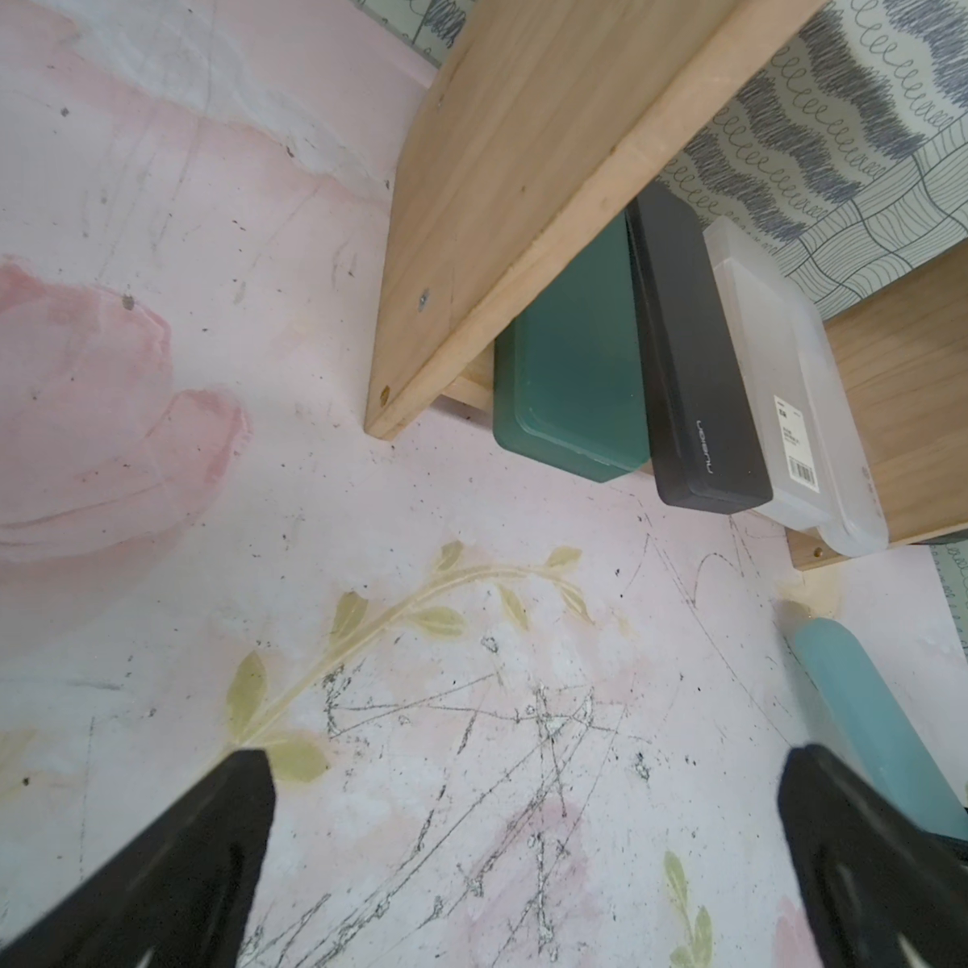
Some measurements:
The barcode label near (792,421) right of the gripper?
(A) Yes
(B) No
A
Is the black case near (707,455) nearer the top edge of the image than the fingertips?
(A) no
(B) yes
B
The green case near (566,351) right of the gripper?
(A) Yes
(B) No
A
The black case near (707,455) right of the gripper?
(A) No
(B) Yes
B
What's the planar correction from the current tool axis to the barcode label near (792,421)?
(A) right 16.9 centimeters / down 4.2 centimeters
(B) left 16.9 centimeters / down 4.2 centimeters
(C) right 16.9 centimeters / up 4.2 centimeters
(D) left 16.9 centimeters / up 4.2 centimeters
A
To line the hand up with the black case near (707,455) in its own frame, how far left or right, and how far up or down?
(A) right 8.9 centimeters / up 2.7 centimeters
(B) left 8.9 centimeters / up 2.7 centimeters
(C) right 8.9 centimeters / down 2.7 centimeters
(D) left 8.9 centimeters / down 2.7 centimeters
C
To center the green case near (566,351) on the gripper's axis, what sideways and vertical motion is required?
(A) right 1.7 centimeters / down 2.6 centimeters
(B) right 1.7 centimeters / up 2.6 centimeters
B
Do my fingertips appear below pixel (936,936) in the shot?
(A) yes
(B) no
B
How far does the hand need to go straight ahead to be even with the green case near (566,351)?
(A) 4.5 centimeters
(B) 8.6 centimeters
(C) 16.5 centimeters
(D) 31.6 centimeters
C
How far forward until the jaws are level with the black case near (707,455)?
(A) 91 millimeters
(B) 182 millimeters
B
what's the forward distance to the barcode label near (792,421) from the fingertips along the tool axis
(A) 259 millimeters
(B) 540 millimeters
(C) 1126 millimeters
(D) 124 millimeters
A
